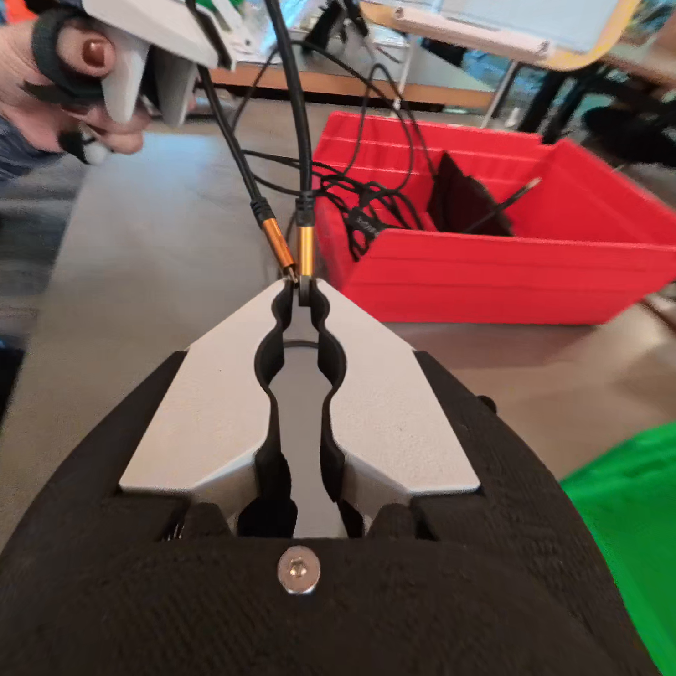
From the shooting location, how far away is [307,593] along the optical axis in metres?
0.050

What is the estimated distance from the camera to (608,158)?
89.08 inches

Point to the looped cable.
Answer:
(301, 124)

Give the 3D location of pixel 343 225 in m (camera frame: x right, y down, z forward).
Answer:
(0.002, -0.102, 0.321)

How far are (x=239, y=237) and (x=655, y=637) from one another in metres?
0.376

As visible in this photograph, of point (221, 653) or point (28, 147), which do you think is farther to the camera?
point (28, 147)

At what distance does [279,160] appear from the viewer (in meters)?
0.374

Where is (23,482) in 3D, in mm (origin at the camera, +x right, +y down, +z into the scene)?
(-173, 78, 189)

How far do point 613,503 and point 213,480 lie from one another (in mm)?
285

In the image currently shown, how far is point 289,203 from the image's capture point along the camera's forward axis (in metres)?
0.423

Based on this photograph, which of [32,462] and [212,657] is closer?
[212,657]

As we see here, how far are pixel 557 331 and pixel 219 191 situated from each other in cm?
38.7

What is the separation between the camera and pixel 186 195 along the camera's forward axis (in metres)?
0.391

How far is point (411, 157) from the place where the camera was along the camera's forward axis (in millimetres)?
371

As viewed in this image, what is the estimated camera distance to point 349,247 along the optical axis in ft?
0.997

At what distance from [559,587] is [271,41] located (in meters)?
0.815

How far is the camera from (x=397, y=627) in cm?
4.8

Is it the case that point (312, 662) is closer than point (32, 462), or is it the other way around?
point (312, 662)
